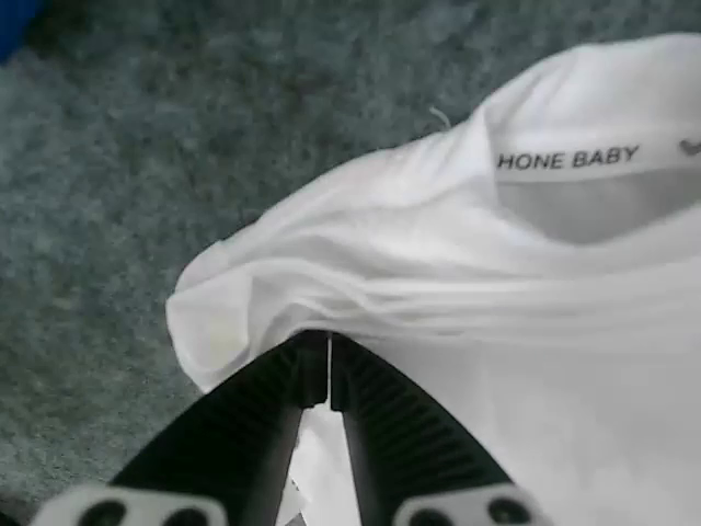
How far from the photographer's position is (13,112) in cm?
11.1

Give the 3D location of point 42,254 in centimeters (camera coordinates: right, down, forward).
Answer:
(-8.6, -0.2, 13.4)

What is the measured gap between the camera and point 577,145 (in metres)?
0.097

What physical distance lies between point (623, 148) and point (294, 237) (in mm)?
72

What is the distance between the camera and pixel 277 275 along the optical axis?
12.2cm

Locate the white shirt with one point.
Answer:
(526,362)

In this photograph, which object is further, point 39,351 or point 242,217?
point 39,351

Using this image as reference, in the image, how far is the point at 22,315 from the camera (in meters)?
0.147

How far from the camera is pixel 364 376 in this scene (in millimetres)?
113

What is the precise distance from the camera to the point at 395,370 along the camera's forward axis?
0.375ft

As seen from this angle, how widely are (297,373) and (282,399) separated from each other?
10mm

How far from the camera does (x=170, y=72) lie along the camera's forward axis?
104 millimetres

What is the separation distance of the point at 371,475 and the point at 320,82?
76 mm

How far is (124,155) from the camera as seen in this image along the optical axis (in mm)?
115

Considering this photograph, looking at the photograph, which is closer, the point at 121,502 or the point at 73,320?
the point at 121,502

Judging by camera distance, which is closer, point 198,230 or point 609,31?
point 609,31

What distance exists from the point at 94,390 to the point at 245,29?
12.9 cm

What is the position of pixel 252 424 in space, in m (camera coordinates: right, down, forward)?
(-0.021, 0.031, 0.095)
